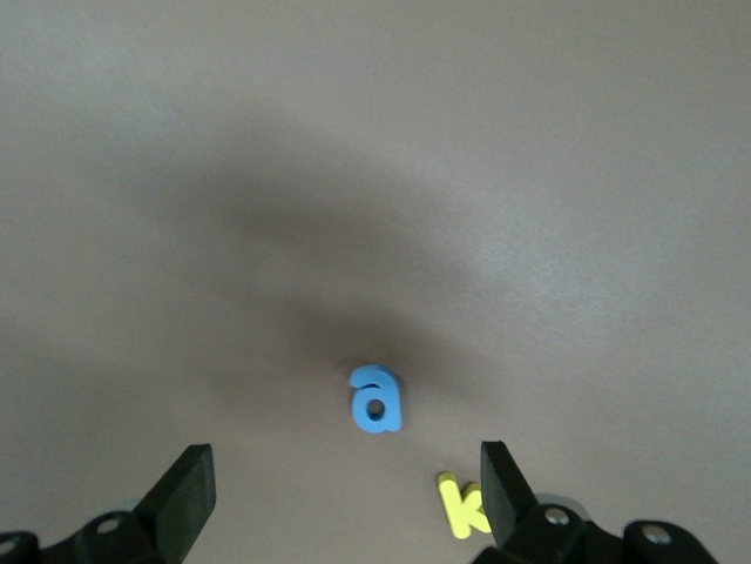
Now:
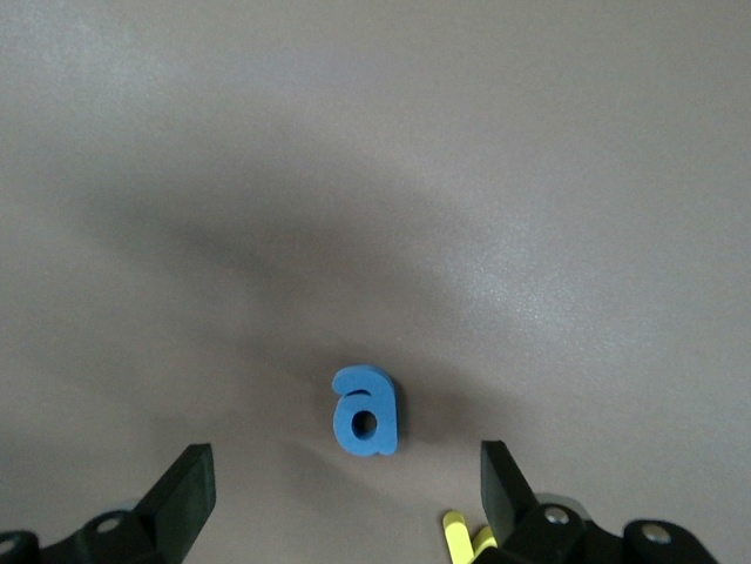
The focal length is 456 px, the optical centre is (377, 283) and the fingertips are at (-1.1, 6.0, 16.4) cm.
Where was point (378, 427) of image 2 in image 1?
[386, 411]
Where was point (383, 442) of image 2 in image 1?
[390, 422]
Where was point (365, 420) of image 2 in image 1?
[376, 406]
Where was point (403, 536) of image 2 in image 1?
[408, 491]
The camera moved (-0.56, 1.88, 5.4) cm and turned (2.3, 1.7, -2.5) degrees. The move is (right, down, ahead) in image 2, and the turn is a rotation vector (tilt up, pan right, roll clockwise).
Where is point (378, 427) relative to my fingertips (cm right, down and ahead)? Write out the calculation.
Match in image 1: (386, 411)
Lens distortion: small
With the camera's turn undone = (386, 411) rotated by (-2.3, -1.7, 2.5) degrees = (366, 431)
Disparity in x = 366 − 378 = -12 px
Pixels from centre = 366 − 377 = -11 px
Depth = (focal length × move right − pixels from centre × move ahead) / disparity = (456 × (-0.56) − (-11) × 5.4) / (-12) = (-255.36 − (-59.4)) / (-12) = -195.96 / (-12) = 16.3 cm
Right of the camera = (x − centre x) × depth / focal length = (378 − 377) × 16.3 / 456 = 0.0 cm
Down from the camera = (y − centre y) × depth / focal length = (427 − 283) × 16.3 / 456 = 5.1 cm
Offset = (right, down, depth) − fingertips = (0.0, 5.1, 16.3) − (-1.1, 6.0, 16.4) = (1.1, -0.9, -0.1) cm
Is that point where the fingertips would close? yes
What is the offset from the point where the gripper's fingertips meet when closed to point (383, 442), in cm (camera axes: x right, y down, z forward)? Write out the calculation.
Match in image 1: (390, 422)
Lens distortion: small
With the camera's turn undone = (390, 422) rotated by (-2.3, -1.7, 2.5) degrees = (370, 442)
Disparity in x = 370 − 383 = -13 px
Pixels from centre = 370 − 377 = -7 px
Depth = (focal length × move right − pixels from centre × move ahead) / disparity = (456 × (-0.56) − (-7) × 5.4) / (-13) = (-255.36 − (-37.8)) / (-13) = -217.56 / (-13) = 16.7 cm
Right of the camera = (x − centre x) × depth / focal length = (383 − 377) × 16.7 / 456 = 0.2 cm
Down from the camera = (y − centre y) × depth / focal length = (442 − 283) × 16.7 / 456 = 5.8 cm
Offset = (right, down, depth) − fingertips = (0.2, 5.8, 16.7) − (-1.1, 6.0, 16.4) = (1.3, -0.2, 0.3) cm
Is that point where the fingertips would close? yes
